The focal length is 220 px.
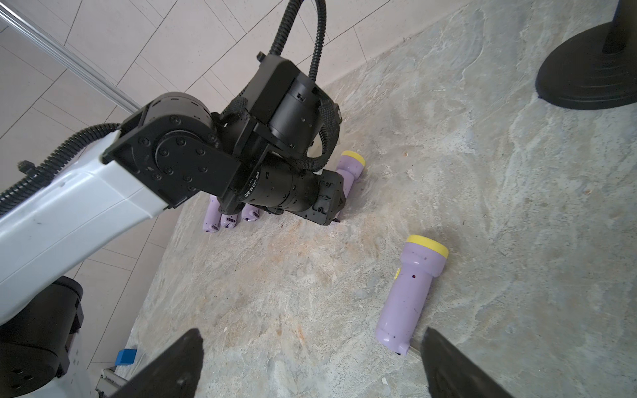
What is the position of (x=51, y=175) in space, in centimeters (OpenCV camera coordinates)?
(-18.2, -2.4, 15.8)

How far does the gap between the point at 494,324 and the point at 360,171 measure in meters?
0.252

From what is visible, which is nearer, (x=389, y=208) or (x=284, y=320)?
(x=389, y=208)

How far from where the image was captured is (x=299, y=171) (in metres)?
0.270

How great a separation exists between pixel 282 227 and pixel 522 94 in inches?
16.57

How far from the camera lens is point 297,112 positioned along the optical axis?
0.669 ft

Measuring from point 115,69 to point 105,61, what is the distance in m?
0.025

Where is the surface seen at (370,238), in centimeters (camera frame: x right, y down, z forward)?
(9.4, 3.9, 34.0)

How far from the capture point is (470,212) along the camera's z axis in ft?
0.912

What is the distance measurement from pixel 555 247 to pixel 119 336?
3.279ft

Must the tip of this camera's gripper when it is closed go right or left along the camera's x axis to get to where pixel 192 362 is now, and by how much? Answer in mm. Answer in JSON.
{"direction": "left", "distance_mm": 45}

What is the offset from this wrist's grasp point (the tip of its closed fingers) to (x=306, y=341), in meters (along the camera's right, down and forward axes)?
(-0.003, 0.128, 0.234)

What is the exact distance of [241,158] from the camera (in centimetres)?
20.7

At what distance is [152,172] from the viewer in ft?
0.561

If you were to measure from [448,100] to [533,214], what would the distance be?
212 millimetres

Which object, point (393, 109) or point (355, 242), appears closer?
point (355, 242)

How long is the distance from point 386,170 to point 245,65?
1.625 ft

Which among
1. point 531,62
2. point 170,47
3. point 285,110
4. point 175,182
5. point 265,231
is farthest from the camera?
point 170,47

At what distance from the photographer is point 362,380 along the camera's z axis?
0.269 m

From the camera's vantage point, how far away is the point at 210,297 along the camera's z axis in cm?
49.7

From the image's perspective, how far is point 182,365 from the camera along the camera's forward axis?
7.9 centimetres

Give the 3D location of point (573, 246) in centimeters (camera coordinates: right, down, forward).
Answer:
(25.7, 3.2, 21.6)

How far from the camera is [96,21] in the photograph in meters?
0.562

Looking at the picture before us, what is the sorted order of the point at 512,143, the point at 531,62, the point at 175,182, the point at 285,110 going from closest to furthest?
the point at 175,182 → the point at 285,110 → the point at 512,143 → the point at 531,62

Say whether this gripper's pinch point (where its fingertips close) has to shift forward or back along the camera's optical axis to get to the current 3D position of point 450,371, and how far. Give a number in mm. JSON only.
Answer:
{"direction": "back", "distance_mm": 22}

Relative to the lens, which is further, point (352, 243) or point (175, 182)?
point (352, 243)

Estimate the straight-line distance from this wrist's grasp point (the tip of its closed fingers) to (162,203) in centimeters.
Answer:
16.3
